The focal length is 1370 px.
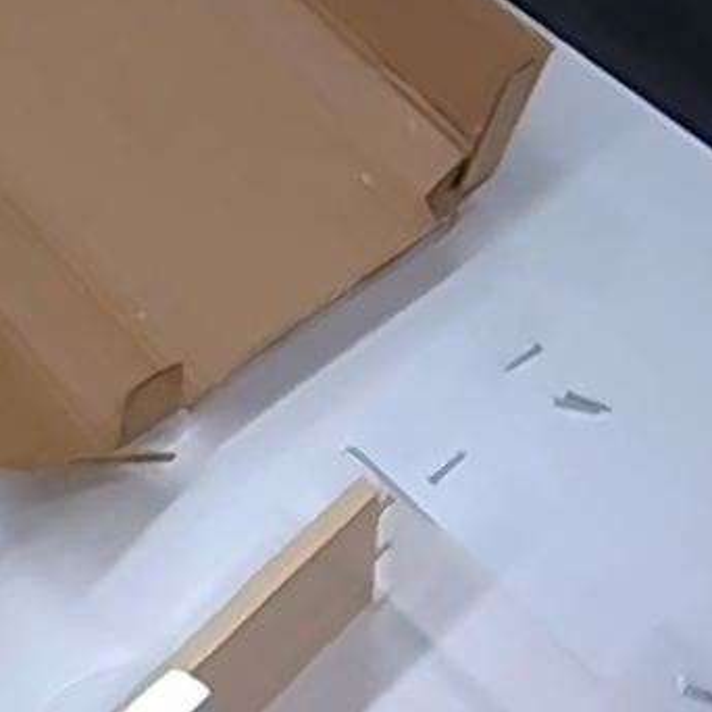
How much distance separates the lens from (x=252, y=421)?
0.809 metres

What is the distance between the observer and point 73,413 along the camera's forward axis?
31.65 inches

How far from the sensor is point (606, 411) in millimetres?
824

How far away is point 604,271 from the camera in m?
0.869

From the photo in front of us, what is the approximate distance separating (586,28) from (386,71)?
1.074 meters

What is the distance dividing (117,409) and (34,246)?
0.131 m

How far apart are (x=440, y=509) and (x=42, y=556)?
229 millimetres

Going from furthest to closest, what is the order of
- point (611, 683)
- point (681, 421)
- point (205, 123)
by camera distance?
1. point (205, 123)
2. point (681, 421)
3. point (611, 683)

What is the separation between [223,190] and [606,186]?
0.829 ft

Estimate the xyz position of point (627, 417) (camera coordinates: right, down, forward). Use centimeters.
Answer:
(16.3, 3.6, 82.4)

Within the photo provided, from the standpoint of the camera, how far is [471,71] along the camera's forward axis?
854mm

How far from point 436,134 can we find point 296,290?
139 mm

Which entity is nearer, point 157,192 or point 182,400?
point 182,400

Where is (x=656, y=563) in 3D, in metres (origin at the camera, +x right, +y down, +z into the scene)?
(0.170, 0.116, 0.779)

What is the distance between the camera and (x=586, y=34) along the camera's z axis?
190.5 cm

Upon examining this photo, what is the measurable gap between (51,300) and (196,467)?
144 mm

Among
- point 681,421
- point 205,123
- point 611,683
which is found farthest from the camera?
point 205,123

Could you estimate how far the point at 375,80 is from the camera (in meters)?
0.908

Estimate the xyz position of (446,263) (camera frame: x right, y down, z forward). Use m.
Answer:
(0.057, -0.059, 0.867)

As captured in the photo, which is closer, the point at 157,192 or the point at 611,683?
the point at 611,683

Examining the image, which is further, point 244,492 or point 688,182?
point 688,182

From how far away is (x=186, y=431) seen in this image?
2.641ft

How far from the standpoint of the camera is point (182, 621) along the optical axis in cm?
77.7
